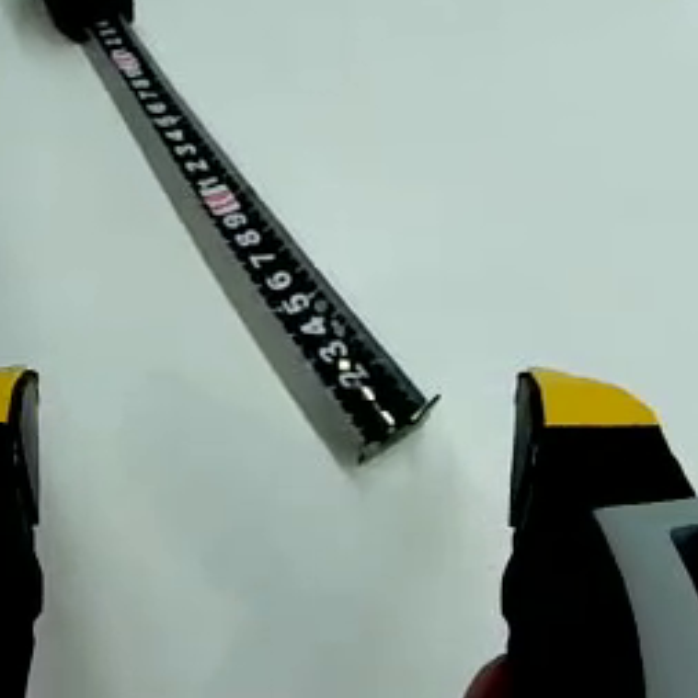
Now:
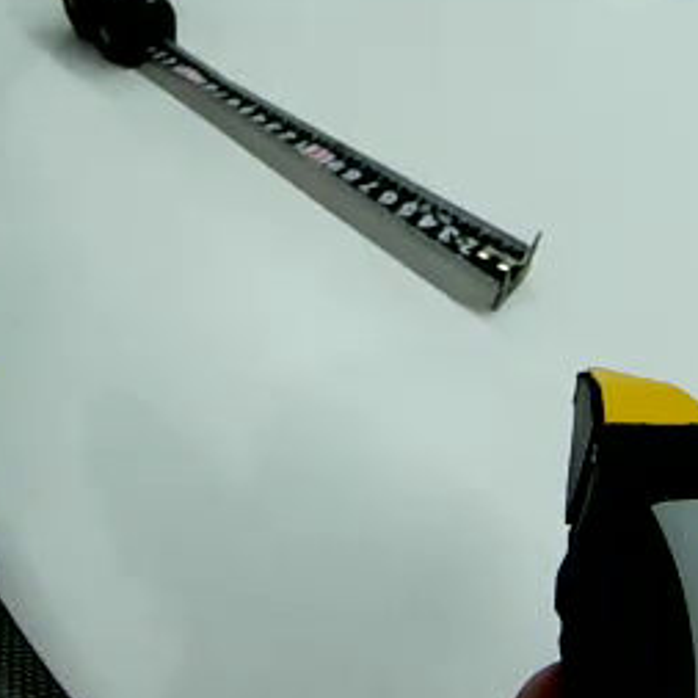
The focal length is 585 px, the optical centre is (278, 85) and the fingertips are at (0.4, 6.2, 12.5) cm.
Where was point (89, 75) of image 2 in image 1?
[35, 46]
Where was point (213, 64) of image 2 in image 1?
[156, 51]
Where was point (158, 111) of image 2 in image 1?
[84, 101]
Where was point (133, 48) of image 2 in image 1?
[77, 23]
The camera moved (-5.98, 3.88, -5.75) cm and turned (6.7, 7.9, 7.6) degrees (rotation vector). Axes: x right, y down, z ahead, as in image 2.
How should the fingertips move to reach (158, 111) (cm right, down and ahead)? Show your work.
In image 1: (84, 101)
Lens distortion: small
Corrected for the turn = (84, 101) rotated by (-6.7, -7.9, -7.6) degrees = (-5, 206)
Disparity in x = -5 - 158 = -163 px
Pixels from centre = -5 - 278 = -283 px
Depth = (focal length × move right - pixels from centre × move ahead) / disparity = (585 × (-5.98) - (-283) × (-5.75)) / (-163) = (-3498.3 - 1627.25) / (-163) = -5125.55 / (-163) = 31.4 cm
Right of the camera = (x - centre x) × depth / focal length = (158 - 278) × 31.4 / 585 = -6.4 cm
Down from the camera = (y - centre y) × depth / focal length = (111 - 85) × 31.4 / 585 = 1.4 cm
From the fingertips = (right, down, depth) - fingertips = (-6.4, 1.4, 31.4) - (0.4, 6.2, 12.5) = (-6.8, -4.8, 18.9) cm
Between the fingers? no
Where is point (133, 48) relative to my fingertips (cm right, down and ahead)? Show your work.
In image 1: (77, 23)
Lens distortion: small
Corrected for the turn = (77, 23) rotated by (-6.7, -7.9, -7.6) degrees = (-20, 124)
Disparity in x = -20 - 133 = -153 px
Pixels from centre = -20 - 278 = -298 px
Depth = (focal length × move right - pixels from centre × move ahead) / disparity = (585 × (-5.98) - (-298) × (-5.75)) / (-153) = (-3498.3 - 1713.5) / (-153) = -5211.8 / (-153) = 34.1 cm
Right of the camera ≈ -8.6 cm
Down from the camera ≈ -2.2 cm
From the fingertips = (right, down, depth) - fingertips = (-8.6, -2.2, 34.1) - (0.4, 6.2, 12.5) = (-9.0, -8.4, 21.6) cm
Between the fingers? no
